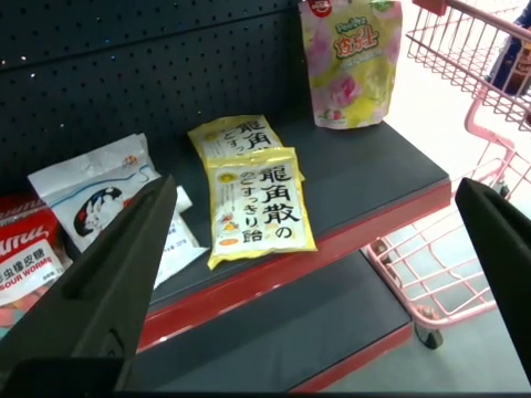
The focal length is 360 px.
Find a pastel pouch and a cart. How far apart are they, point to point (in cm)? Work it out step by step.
Pastel pouch: pixel (352, 28), depth ≈ 55.2 cm
Cart: pixel (436, 274), depth ≈ 99.0 cm
Gap across the image ≈ 55.2 cm
Depth gap = 99.0 - 55.2 = 43.8 cm
Distance = √(gap across the image² + depth gap²) = √(55.2² + 43.8²) = 70.5 cm
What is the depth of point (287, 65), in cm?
61.2
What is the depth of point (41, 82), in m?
0.463
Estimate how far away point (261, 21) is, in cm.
54.6
